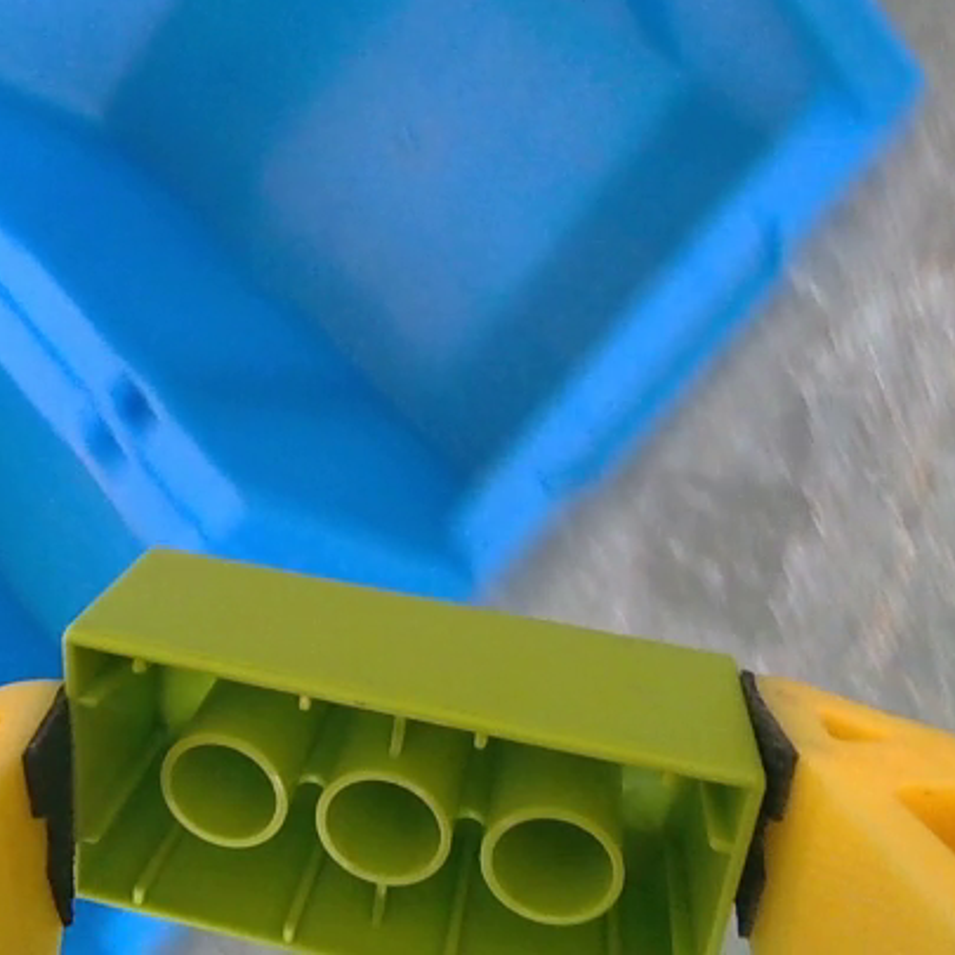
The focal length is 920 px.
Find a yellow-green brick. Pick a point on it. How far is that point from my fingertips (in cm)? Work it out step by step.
Where the fingertips would meet: at (409, 728), depth ≈ 9.3 cm
Yellow-green brick: at (423, 685), depth ≈ 8.1 cm
Ahead = object depth - fingertip depth = 8.1 - 9.3 = -1.2 cm
Right of the fingertips ≈ 0.1 cm
Down from the fingertips ≈ -0.8 cm
Total distance = sqrt(ahead^2 + right^2 + down^2) = sqrt((-1.2)^2 + 0.1^2 + (-0.8)^2) = 1.4 cm
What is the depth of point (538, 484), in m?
0.207
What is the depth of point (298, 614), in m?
0.090
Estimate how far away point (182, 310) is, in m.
0.230
